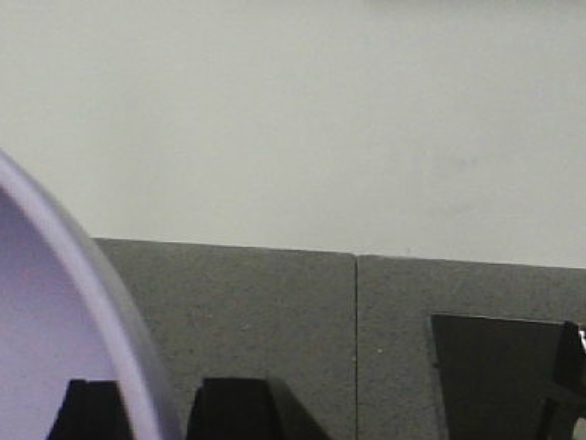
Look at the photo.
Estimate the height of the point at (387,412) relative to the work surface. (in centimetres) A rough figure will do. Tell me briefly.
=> It's 0 cm up.
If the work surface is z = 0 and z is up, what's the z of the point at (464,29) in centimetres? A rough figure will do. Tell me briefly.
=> It's 21 cm up.
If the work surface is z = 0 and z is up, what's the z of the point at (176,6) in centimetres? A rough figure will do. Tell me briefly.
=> It's 23 cm up.
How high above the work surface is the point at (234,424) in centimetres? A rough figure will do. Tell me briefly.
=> It's 30 cm up.
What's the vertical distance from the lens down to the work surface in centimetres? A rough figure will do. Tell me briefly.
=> The camera is at 38 cm.
